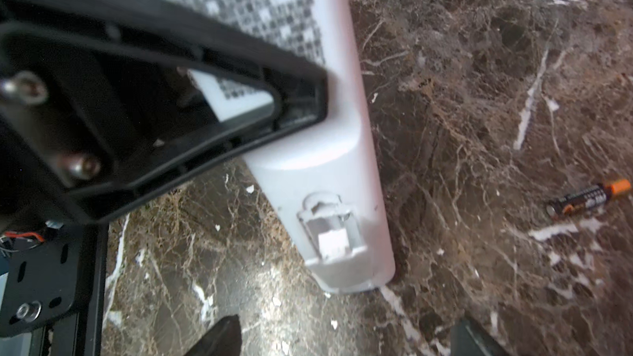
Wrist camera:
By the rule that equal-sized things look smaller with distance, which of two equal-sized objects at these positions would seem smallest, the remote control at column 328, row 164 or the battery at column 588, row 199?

the battery

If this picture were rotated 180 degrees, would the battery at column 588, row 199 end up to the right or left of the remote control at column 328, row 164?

left

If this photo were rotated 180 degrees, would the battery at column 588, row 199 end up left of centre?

yes

